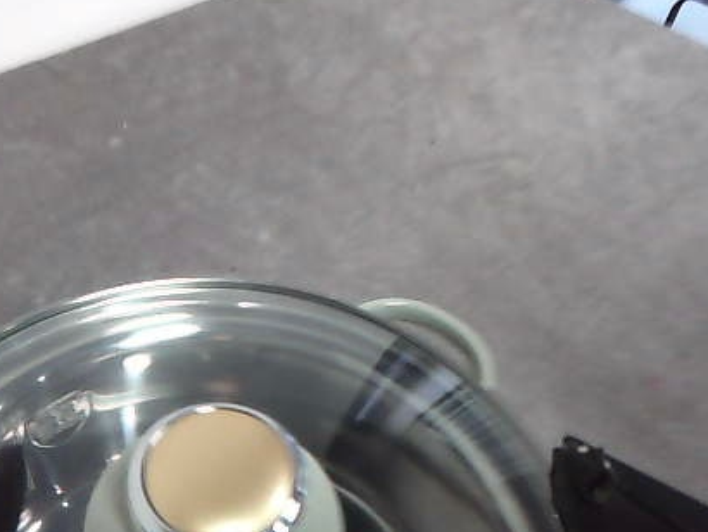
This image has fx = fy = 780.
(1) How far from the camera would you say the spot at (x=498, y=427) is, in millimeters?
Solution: It's roughly 305 millimeters from the lens.
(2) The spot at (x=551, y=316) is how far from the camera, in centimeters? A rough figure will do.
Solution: About 54 centimeters from the camera.
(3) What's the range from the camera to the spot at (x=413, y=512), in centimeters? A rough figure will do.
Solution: Its depth is about 30 centimeters.
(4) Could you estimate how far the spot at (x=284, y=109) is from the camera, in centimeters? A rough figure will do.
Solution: Somewhere near 67 centimeters.
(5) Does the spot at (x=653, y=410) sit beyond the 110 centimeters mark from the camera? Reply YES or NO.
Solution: NO.
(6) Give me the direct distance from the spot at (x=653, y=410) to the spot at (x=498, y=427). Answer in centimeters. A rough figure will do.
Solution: They're about 23 centimeters apart.
